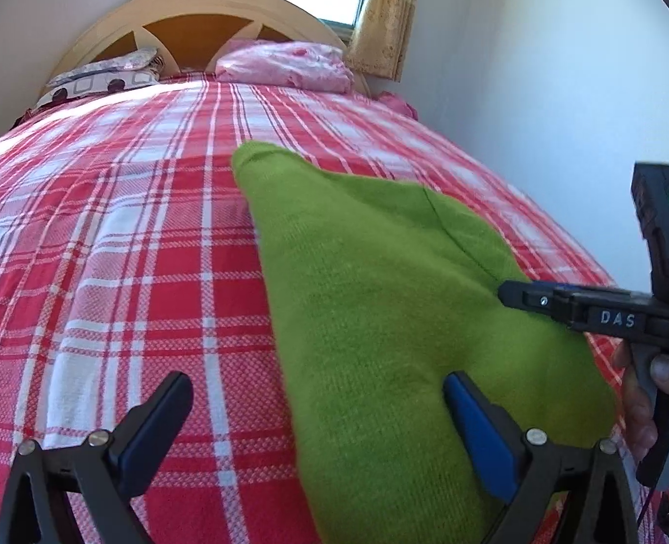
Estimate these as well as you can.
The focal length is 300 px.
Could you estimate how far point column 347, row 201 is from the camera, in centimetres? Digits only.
19.9
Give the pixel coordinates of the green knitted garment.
column 388, row 316
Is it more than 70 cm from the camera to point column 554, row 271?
No.
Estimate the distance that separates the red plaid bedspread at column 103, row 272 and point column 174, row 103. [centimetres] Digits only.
64.2
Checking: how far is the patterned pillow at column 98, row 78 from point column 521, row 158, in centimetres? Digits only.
207.0
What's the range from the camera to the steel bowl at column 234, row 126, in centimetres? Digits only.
No steel bowl visible.
